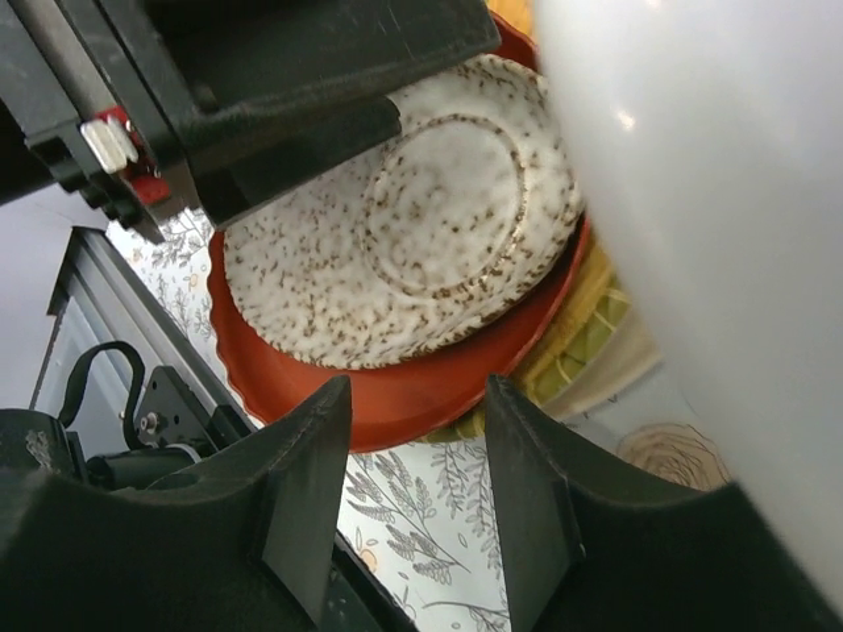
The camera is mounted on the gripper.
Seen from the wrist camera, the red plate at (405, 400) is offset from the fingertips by 0.5 cm to the left.
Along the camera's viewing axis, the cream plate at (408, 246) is 18.7 cm out.
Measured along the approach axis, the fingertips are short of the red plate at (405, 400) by 1.5 cm.
